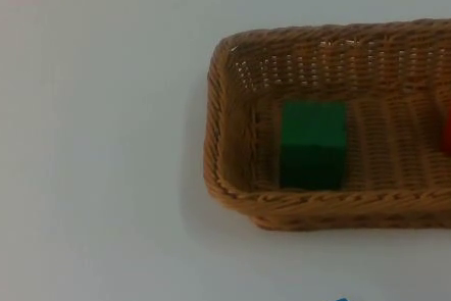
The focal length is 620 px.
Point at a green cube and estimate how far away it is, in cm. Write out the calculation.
Location: (312, 134)
Edge pixels: (281, 144), (345, 146)
Apparent size = sqrt((345 - 281)**2 + (146 - 144)**2) = 64 px
Actual size ~ 4.7 cm
Depth = focal length * actual size / apparent size = 620 * 4.7 / 64 = 45.5 cm
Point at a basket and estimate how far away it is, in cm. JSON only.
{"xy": [394, 72], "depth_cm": 55.1}
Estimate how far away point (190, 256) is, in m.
0.471
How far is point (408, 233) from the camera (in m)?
0.479
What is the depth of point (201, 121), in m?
0.563
